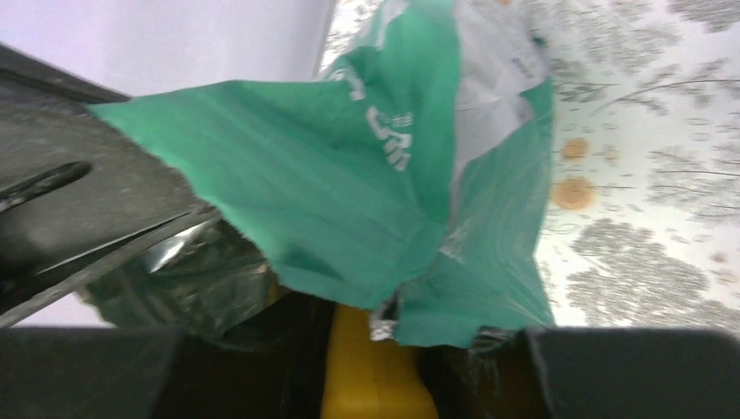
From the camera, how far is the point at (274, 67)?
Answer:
629 mm
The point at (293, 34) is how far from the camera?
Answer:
628 mm
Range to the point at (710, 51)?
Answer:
266 mm
